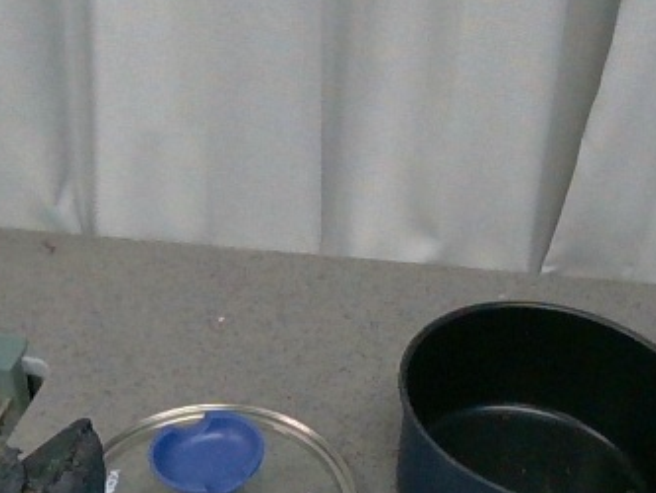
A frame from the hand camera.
how far away is pixel (203, 223) from the camera in this shot
[cm] Answer in a sentence.
Answer: That's 71.0 centimeters.
How far into the scene is pixel (578, 267), counting from the camera? [cm] Tell me briefly.
Answer: 69.8 centimeters or so.
Distance from camera: which is greater, pixel (412, 87) or pixel (284, 426)? Answer in a sentence.
Answer: Pixel (412, 87) lies farther out.
Depth estimate for pixel (574, 52), please. [cm] Tell me briefly.
Answer: About 61.2 centimeters.
What is the direct line distance between pixel (574, 52) and pixel (174, 103)? [cm] Tell me briefly.
Answer: Straight line: 32.0 centimeters.
How far from the camera would you say pixel (253, 52) is? [cm] Tell me briefly.
Answer: Somewhere near 62.4 centimeters.
